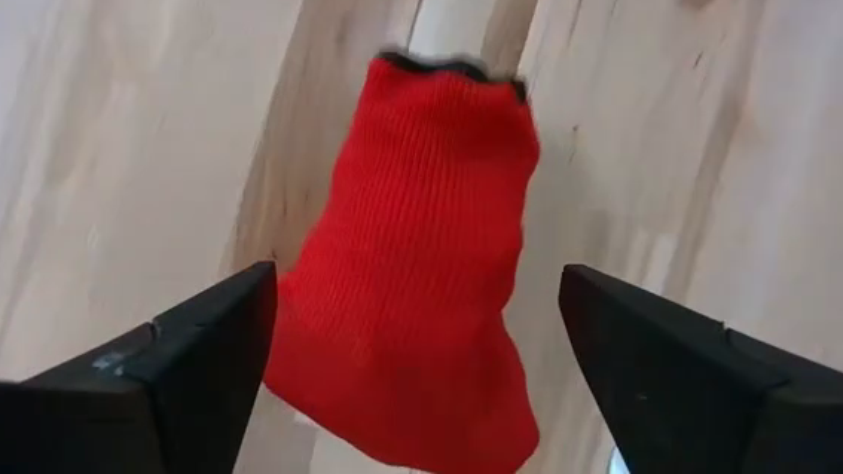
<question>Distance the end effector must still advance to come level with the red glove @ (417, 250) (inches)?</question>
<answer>Counting only the direction the gripper points, the red glove @ (417, 250) is ahead of the jaw tips by 0.9 inches.</answer>
